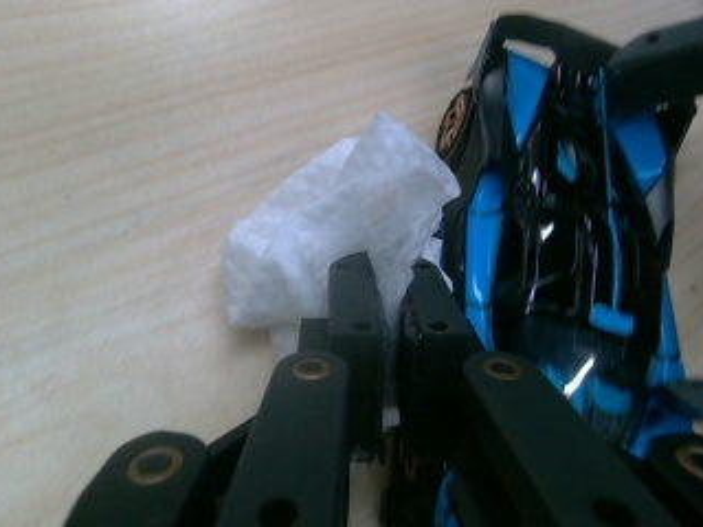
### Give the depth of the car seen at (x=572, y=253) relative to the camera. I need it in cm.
approx. 11.3 cm

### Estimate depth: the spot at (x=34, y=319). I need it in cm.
approx. 10.6 cm

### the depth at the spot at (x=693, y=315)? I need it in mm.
approx. 163 mm

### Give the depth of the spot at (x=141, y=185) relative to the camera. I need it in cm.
approx. 12.4 cm

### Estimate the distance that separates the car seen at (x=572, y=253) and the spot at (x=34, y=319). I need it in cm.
approx. 12.5 cm

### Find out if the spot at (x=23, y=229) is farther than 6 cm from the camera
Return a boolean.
true

